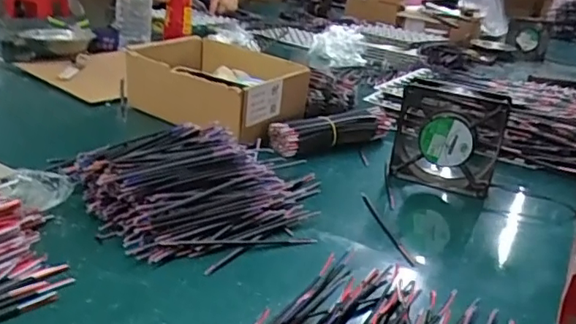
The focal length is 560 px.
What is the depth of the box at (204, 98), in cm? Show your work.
Edges: (125, 61), (304, 111)
Physical size: about 27.8 cm
Size in the image = sqrt((304 - 125)^2 + (111 - 61)^2) = 186 px
Depth = focal length * physical size / size in the image = 560 * 27.8 / 186 = 83.7 cm
